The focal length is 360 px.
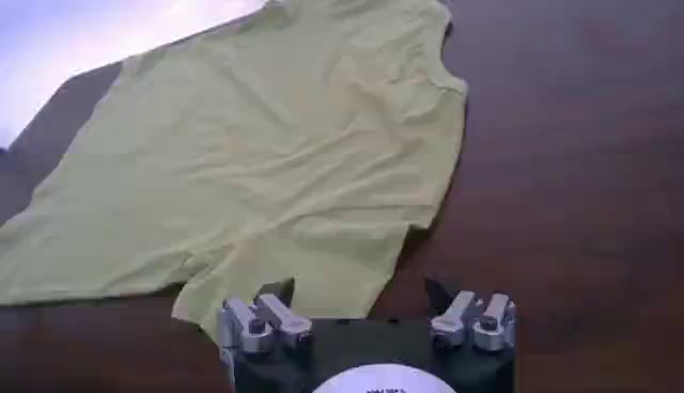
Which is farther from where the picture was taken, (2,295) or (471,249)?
(2,295)

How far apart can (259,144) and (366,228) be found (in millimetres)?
175

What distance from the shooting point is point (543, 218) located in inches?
9.43

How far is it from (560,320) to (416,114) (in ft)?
0.671

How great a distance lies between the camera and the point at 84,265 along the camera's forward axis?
36.7 centimetres

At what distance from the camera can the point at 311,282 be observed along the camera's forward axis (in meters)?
0.269

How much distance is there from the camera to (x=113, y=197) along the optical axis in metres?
0.419

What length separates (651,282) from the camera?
200 millimetres

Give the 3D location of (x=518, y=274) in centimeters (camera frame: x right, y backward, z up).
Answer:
(11.0, -22.5, -4.6)

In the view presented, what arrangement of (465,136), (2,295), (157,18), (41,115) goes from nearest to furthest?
(465,136) → (2,295) → (41,115) → (157,18)

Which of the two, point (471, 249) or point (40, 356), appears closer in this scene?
point (471, 249)

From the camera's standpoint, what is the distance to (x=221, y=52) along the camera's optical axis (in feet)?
1.754

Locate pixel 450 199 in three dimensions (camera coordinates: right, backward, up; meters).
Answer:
(0.080, -0.272, 0.003)

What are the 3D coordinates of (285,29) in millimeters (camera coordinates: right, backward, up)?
(-87, -509, 251)

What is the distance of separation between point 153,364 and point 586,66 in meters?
0.433

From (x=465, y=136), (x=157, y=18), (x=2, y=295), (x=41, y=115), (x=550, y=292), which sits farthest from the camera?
(x=157, y=18)

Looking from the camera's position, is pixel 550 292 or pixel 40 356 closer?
pixel 550 292

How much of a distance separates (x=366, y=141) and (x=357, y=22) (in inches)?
8.49

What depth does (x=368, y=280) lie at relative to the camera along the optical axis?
0.837 ft

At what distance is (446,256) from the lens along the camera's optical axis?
247 millimetres

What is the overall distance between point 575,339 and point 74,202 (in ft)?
1.754

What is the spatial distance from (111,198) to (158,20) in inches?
23.76

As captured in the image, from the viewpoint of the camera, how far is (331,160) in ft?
1.088
